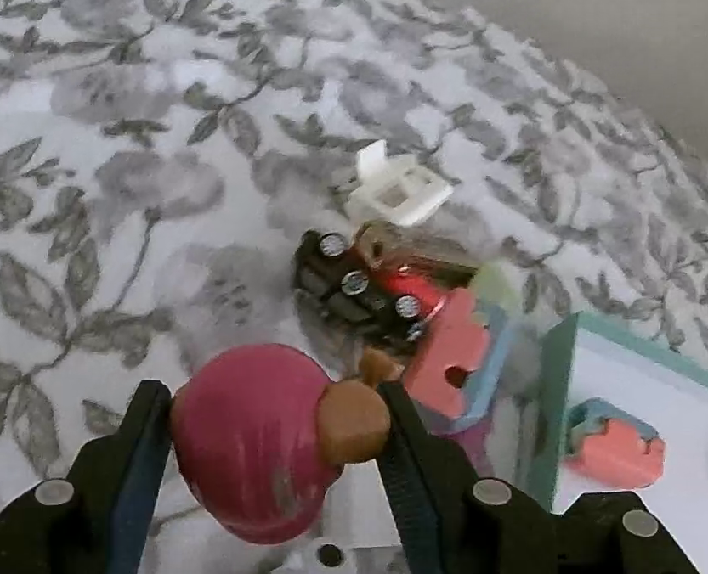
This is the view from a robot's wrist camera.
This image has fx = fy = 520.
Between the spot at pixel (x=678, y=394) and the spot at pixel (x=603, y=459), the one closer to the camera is the spot at pixel (x=603, y=459).
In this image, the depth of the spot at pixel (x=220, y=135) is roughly 28.3 cm.
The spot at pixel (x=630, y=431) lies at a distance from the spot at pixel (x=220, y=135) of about 28.9 cm.
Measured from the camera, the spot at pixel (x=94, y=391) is 20.1 cm away.
